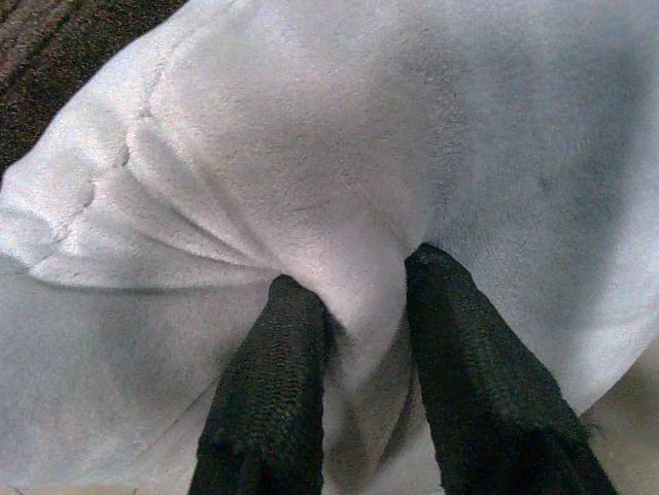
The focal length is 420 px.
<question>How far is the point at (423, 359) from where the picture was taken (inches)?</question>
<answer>3.1 inches</answer>
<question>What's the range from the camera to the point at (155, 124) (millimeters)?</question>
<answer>74 millimeters</answer>
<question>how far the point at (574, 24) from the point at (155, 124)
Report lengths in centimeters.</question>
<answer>7.6 centimeters</answer>
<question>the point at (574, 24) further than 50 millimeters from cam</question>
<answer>yep</answer>
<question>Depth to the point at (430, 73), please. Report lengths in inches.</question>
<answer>2.8 inches</answer>
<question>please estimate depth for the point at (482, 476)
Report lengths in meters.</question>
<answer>0.060 meters</answer>
